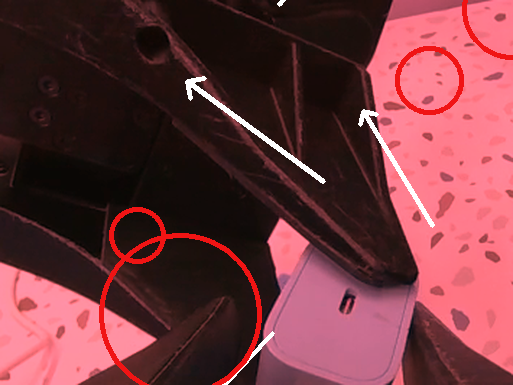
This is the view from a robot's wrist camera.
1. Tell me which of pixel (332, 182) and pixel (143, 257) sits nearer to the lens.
pixel (332, 182)
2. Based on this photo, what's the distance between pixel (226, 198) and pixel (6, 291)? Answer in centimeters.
45.0
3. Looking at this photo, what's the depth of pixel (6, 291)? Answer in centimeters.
56.5
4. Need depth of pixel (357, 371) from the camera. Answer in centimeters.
10.5
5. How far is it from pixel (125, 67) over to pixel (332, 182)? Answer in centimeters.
5.7
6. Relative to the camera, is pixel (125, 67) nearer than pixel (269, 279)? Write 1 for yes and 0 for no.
1
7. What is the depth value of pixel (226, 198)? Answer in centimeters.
18.5
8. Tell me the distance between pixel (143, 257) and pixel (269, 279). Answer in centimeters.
4.0
